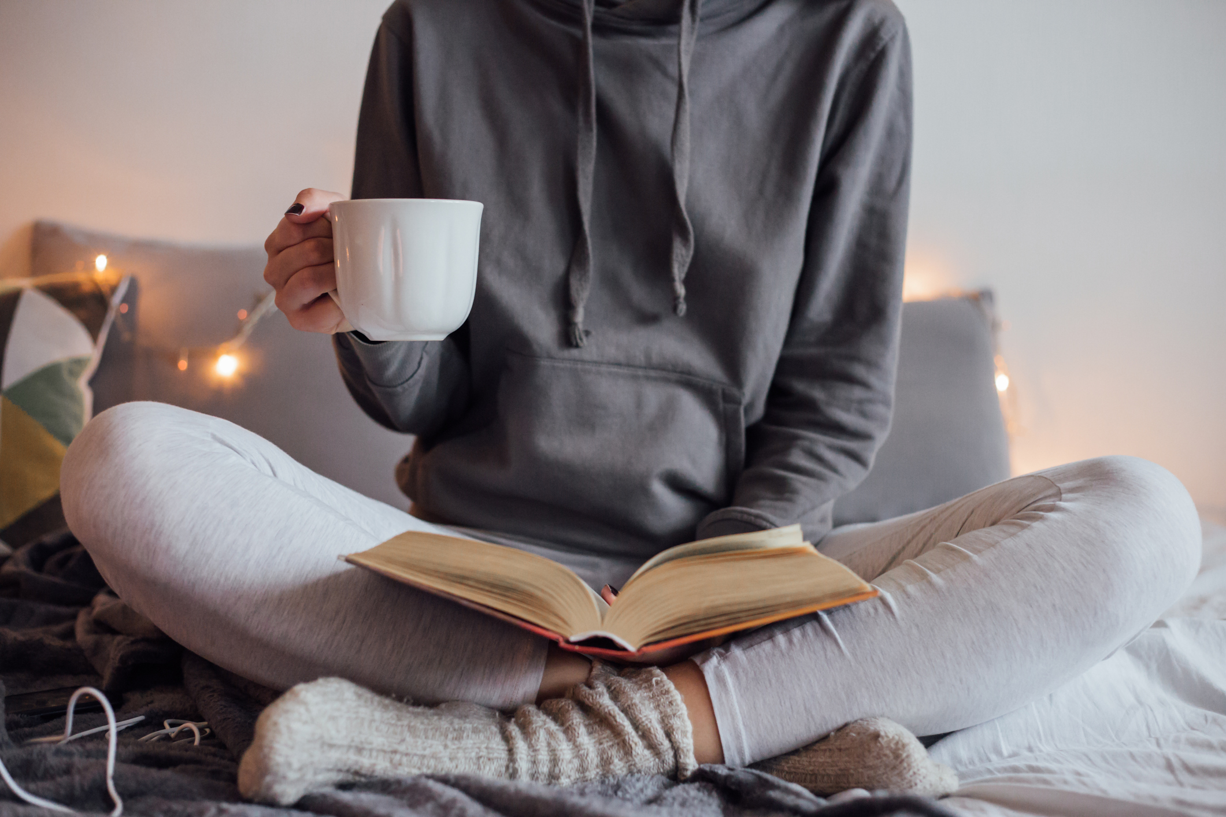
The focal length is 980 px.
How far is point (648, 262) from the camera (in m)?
0.822
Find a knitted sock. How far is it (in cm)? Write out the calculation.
Location: (466, 735)
Edges: (245, 753), (686, 724)
Apparent size = sqrt((686 - 245)**2 + (753 - 724)**2) = 442 px
True size ~ 23.5 cm
Distance from the camera = focal length * true size / apparent size = 980 * 23.5 / 442 = 52.1 cm
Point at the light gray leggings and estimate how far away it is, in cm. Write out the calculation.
Location: (765, 686)
Edges: (70, 523), (1151, 617)
Apparent size = sqrt((1151 - 70)**2 + (617 - 523)**2) = 1085 px
True size ~ 63.4 cm
Distance from the camera = focal length * true size / apparent size = 980 * 63.4 / 1085 = 57.3 cm
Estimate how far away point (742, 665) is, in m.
0.552
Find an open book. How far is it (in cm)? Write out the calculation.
Location: (641, 605)
Edges: (343, 557), (873, 594)
Apparent size = sqrt((873 - 343)**2 + (594 - 557)**2) = 531 px
True size ~ 28.0 cm
Distance from the camera = focal length * true size / apparent size = 980 * 28.0 / 531 = 51.7 cm
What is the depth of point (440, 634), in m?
0.571
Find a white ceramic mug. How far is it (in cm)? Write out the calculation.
Location: (404, 264)
Edges: (336, 273), (476, 256)
Apparent size = sqrt((476 - 336)**2 + (273 - 256)**2) = 141 px
True size ~ 7.8 cm
Distance from the camera = focal length * true size / apparent size = 980 * 7.8 / 141 = 54.2 cm
